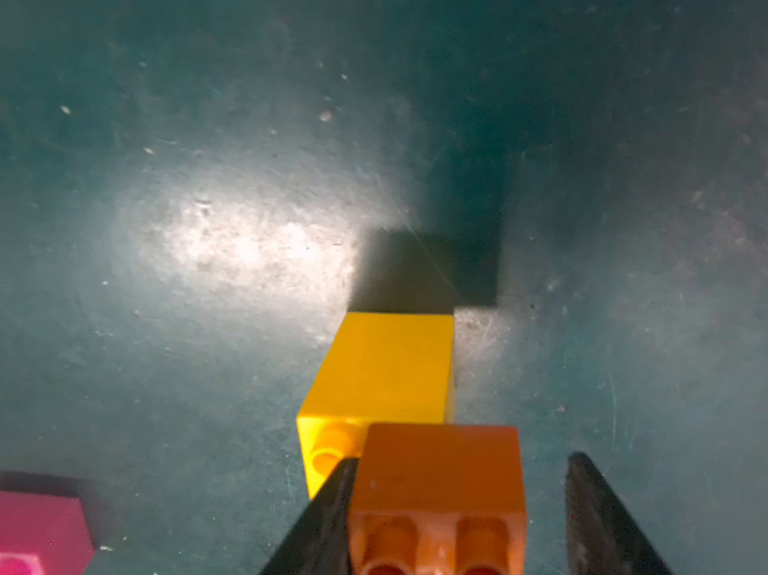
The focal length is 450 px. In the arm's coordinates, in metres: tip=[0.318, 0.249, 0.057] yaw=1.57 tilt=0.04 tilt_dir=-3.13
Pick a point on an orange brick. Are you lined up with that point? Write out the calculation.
Orange brick: pixel (437, 479)
Spot straight below the gripper: (450, 486)
Error right in the image ~ -0.002 m
Error up in the image ~ 0.018 m
Image right, in the arm's axes = (cos(yaw), sin(yaw)) = (cos(1.57), sin(1.57)) = (0.001, 1.000)
Image up, in the arm's axes = (-sin(yaw), cos(yaw)) = (-1.000, 0.001)
Move = error right * image right + error up * image up = -0.002 * (0.001, 1.000) + 0.018 * (-1.000, 0.001) = (-0.018, -0.002) m
New position = tip + move = (0.318, 0.249) + (-0.018, -0.002) = (0.300, 0.247) m
Length of the move = sqrt((-0.018)**2 + (-0.002)**2) = 0.018 m
Lined up (within 0.02 m)? 0.018 < 0.02, so yes
